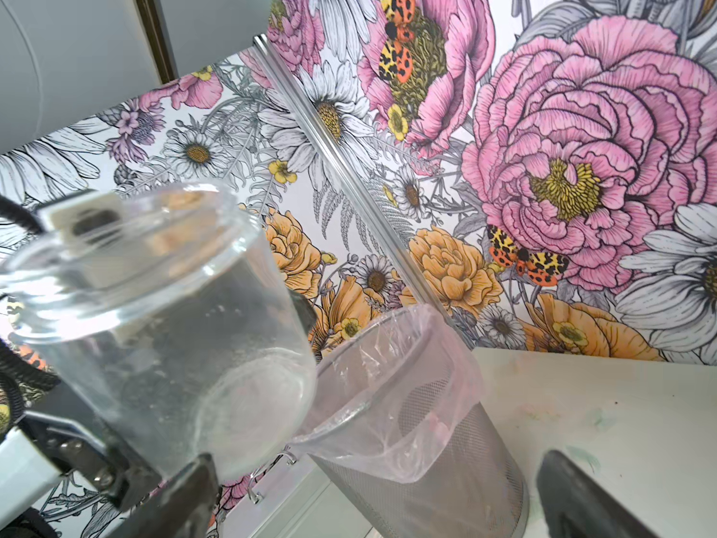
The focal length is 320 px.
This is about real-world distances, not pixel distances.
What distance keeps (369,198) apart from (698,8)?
0.655m

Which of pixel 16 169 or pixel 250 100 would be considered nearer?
pixel 16 169

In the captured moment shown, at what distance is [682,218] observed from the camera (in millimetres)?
369

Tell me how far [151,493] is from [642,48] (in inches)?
20.70

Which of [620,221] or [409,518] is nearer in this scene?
[409,518]

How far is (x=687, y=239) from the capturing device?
37.5 cm

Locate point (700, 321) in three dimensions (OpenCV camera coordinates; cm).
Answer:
(46.7, 6.6, 41.1)

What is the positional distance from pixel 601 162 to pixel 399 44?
1.194 feet

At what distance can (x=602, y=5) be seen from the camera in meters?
0.334

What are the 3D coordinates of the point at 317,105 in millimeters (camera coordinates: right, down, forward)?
(-101, -379, 834)

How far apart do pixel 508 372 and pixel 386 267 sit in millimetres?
392

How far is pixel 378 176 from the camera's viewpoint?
2.636ft

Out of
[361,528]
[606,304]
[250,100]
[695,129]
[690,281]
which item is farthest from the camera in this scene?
[250,100]

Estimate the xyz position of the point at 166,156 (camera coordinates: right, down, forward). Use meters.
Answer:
(-0.416, -0.227, 0.740)

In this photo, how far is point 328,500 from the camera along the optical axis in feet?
1.821

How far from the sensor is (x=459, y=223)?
0.670 meters

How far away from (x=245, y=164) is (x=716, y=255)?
2.778 feet

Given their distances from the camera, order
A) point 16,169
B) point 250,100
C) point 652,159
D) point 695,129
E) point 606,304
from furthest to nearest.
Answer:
1. point 250,100
2. point 16,169
3. point 606,304
4. point 652,159
5. point 695,129

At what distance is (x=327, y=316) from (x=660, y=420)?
25.24 inches

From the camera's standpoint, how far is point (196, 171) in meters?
0.759

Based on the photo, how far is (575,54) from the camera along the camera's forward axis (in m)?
0.373

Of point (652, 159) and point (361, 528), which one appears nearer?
point (652, 159)

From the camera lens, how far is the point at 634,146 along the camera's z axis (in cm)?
37.1
